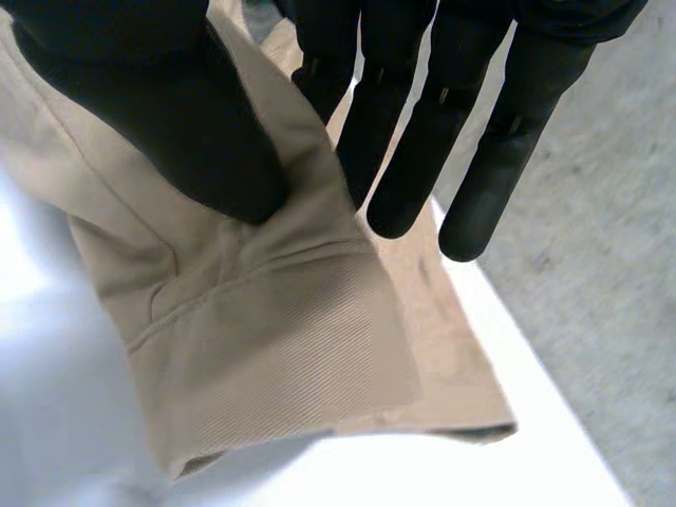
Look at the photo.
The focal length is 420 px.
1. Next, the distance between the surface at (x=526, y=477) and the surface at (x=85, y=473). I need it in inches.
They're about 13.1 inches apart.
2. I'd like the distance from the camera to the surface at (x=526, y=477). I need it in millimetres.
338 millimetres, roughly.
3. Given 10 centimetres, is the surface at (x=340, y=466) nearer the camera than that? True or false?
false
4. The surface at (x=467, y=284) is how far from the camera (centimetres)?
Maybe 50.7 centimetres.
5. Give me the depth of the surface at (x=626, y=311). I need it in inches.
Its depth is about 19.1 inches.
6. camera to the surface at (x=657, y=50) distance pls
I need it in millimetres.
About 459 millimetres from the camera.
